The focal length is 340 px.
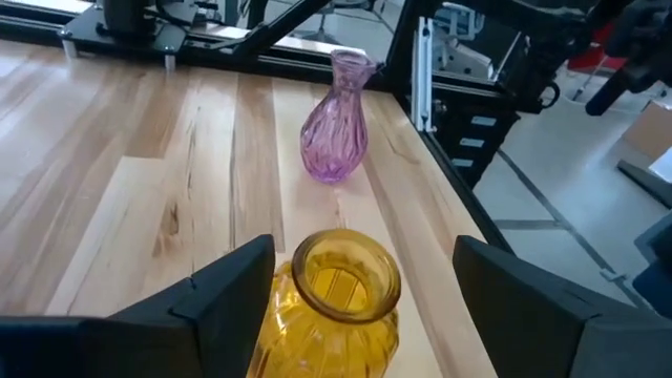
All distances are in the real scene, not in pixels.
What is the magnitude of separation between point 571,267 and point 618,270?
29.5 cm

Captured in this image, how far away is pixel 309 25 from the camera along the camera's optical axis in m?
3.13

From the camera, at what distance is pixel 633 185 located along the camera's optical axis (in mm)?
2507

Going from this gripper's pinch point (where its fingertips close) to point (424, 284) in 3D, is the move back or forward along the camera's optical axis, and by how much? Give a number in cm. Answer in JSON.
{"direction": "forward", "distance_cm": 14.6}

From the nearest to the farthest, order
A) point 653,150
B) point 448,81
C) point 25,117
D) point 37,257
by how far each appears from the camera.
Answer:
point 37,257 → point 25,117 → point 448,81 → point 653,150

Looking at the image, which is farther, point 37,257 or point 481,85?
point 481,85

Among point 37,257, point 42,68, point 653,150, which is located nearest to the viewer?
point 37,257

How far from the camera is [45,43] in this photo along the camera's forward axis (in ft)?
1.31

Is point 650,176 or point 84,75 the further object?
point 650,176

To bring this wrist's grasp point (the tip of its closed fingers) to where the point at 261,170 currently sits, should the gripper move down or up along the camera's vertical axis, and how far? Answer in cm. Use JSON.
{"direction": "up", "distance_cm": 3.9}

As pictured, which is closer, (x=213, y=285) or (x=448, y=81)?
(x=213, y=285)

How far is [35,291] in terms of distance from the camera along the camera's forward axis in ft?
0.62

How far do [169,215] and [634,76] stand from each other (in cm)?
58.6

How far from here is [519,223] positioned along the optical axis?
1835 mm

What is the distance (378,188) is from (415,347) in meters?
0.16

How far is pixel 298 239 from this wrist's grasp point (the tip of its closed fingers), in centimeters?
15.7

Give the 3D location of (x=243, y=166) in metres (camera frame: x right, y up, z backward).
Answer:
(-0.088, 0.024, -0.314)

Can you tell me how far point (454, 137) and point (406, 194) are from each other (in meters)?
0.30

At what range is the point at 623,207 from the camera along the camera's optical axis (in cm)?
222.0

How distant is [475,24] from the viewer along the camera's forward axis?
3432 mm

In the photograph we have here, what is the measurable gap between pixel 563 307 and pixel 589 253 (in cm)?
215.2

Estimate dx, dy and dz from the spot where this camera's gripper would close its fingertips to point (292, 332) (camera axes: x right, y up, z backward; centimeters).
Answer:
(-2.6, -2.9, -0.7)

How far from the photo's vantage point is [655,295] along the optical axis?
0.82 m

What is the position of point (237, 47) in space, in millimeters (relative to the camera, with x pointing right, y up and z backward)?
(-132, 191, -447)

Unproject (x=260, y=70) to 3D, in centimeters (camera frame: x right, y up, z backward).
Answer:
(-10.6, 16.7, -46.7)

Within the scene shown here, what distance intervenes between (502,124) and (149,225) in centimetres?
56.3

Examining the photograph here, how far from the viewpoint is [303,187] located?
31.0cm
